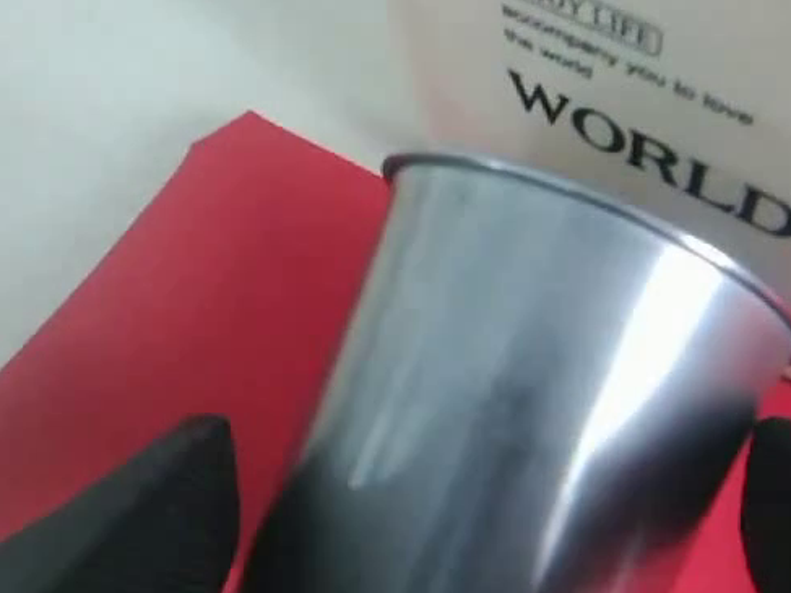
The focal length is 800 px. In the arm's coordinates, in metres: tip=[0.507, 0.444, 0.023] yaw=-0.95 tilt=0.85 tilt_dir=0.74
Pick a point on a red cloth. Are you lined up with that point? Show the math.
Red cloth: at (215, 311)
Spot straight below the gripper: (498, 475)
Gap right in the picture ~ -0.066 m
Gap up in the picture ~ 0.044 m
Picture right, in the arm's axes = (cos(yaw), sin(yaw)) = (cos(-0.95), sin(-0.95)) = (0.582, -0.813)
Picture up, in the arm's axes = (-sin(yaw), cos(yaw)) = (0.813, 0.582)
Move = gap right * picture right + gap up * picture up = -0.066 * (0.582, -0.813) + 0.044 * (0.813, 0.582) = (-0.003, 0.079) m
Goal = tip + move = (0.507, 0.444) + (-0.003, 0.079) = (0.504, 0.523) m
Distance to move = sqrt((-0.003)**2 + 0.079**2) = 0.079 m
Lined up (within 0.02 m)? 0.079 >= 0.02, so no
